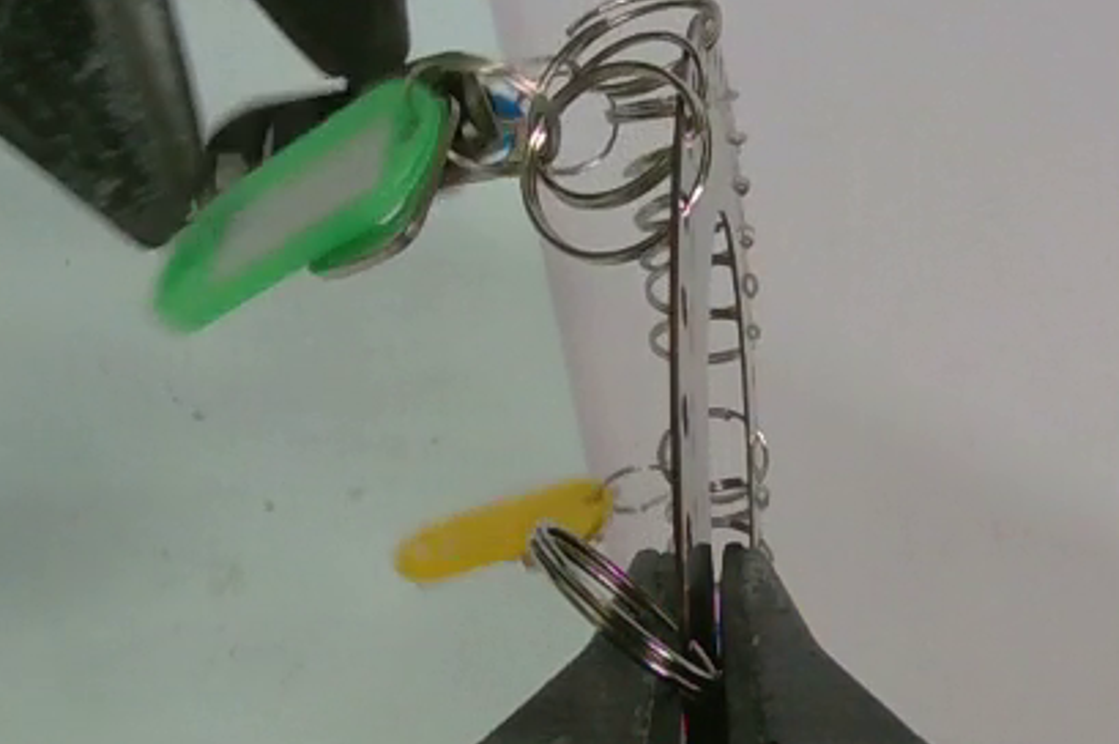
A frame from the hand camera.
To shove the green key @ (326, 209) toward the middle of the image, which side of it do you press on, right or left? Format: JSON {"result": "left"}
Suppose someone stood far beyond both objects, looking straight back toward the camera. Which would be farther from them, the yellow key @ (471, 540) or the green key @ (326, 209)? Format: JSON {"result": "the green key"}
